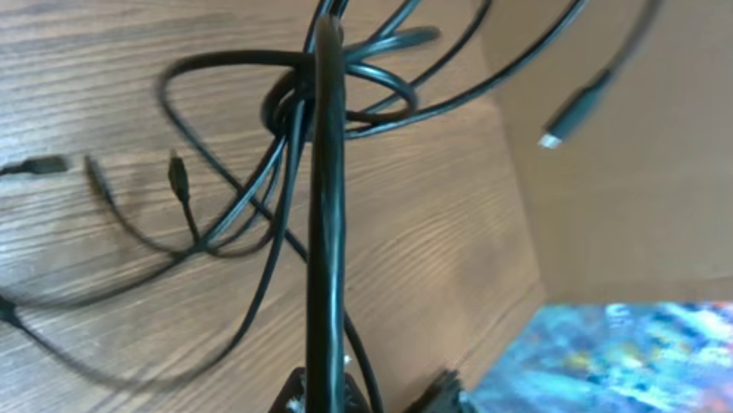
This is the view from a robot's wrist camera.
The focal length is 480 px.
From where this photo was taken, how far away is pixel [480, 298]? That's 77.5 centimetres.
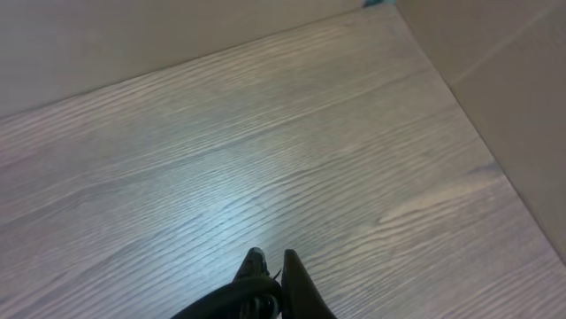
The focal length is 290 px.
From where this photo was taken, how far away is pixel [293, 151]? That's 47.3 centimetres.
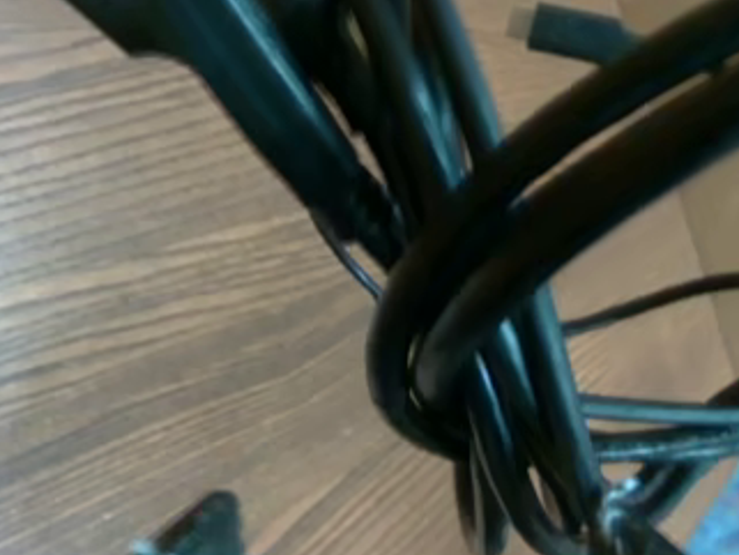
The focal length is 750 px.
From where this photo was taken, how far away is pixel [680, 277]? That's 86.1 centimetres.
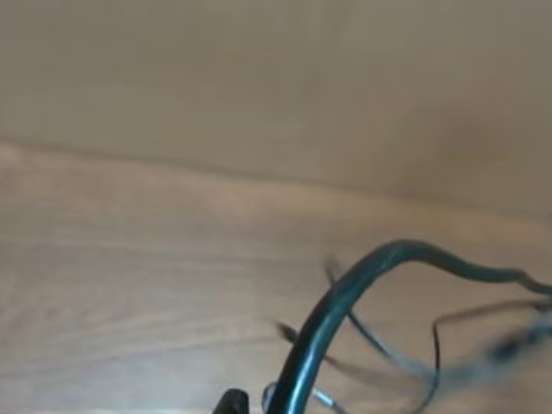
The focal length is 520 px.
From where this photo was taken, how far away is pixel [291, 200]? That's 83.9 centimetres.
